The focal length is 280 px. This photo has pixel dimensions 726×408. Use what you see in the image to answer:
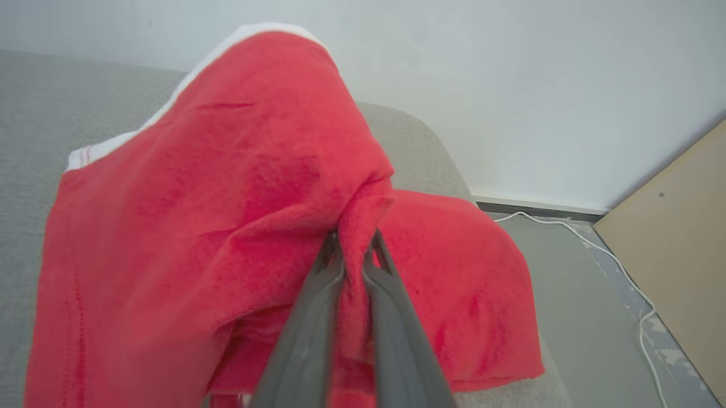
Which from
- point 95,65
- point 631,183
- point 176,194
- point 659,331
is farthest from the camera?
point 631,183

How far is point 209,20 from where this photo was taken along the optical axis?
0.412m

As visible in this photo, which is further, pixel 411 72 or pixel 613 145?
pixel 613 145

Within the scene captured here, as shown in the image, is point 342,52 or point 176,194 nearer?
point 176,194

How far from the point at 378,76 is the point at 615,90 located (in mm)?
496

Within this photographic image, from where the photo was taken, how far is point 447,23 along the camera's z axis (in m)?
0.441

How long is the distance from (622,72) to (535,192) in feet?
1.115

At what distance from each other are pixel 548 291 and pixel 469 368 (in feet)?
2.024

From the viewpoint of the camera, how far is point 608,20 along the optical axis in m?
0.448

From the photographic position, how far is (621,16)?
17.47 inches

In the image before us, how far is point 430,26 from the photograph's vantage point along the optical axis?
0.444m

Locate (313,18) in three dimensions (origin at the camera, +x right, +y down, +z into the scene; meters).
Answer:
(-0.074, -0.285, 0.423)

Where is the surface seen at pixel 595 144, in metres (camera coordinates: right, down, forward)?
(0.568, -0.145, 0.658)

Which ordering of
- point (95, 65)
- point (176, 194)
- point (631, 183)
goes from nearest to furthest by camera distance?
1. point (176, 194)
2. point (95, 65)
3. point (631, 183)

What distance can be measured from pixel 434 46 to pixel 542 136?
0.352 m

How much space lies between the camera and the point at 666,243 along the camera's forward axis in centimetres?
68.7

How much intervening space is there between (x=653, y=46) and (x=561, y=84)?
0.170 meters

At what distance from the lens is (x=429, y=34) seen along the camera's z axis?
17.81 inches

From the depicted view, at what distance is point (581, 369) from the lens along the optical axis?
1.670 ft

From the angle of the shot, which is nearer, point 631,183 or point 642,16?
point 642,16

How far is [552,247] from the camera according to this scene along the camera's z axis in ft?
2.420

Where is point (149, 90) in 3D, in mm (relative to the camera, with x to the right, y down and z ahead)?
(-159, -85, 204)

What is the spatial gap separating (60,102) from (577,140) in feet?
2.815
